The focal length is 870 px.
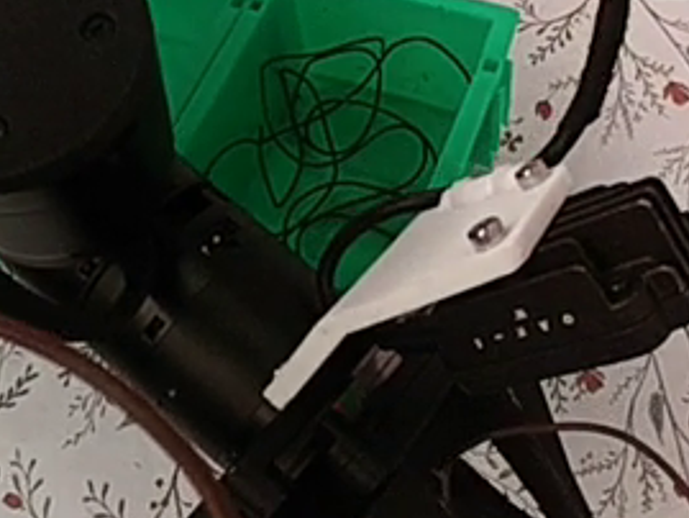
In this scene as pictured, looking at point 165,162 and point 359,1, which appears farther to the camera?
point 359,1

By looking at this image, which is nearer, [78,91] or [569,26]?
[78,91]

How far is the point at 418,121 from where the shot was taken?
17.27 inches

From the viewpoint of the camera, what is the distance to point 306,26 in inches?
16.73

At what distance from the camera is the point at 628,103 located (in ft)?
1.429

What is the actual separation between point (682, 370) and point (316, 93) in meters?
0.227

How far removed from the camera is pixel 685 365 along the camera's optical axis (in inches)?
14.67

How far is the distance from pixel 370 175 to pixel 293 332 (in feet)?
0.749

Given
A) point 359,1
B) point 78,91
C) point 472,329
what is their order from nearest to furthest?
point 78,91 < point 472,329 < point 359,1

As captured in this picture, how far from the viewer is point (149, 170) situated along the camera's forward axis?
0.177 m

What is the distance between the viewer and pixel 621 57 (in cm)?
44.9

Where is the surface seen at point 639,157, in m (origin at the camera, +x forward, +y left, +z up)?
(0.422, -0.149, 0.049)

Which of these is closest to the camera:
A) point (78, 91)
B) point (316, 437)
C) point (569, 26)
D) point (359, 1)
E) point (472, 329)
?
point (78, 91)

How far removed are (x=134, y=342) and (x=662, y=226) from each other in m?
0.128

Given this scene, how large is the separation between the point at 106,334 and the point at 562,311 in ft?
0.385

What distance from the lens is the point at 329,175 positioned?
1.412ft

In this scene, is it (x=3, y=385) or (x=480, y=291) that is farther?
(x=3, y=385)

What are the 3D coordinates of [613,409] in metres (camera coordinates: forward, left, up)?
(0.368, -0.118, -0.065)

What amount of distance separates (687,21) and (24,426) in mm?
411

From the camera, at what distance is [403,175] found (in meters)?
0.427

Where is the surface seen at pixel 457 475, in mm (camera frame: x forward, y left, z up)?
(254, -34, -64)

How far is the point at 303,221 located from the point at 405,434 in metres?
0.234

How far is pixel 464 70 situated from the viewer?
0.403 meters
